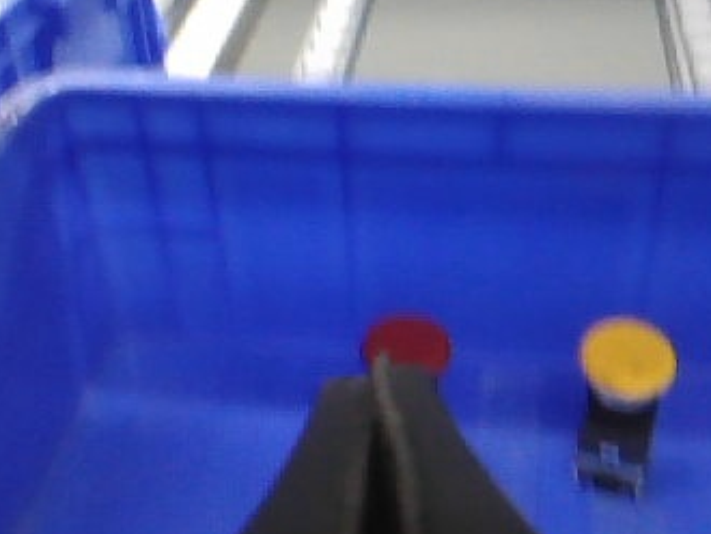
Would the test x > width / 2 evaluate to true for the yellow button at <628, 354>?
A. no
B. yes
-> B
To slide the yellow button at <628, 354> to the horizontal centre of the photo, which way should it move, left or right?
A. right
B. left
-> B
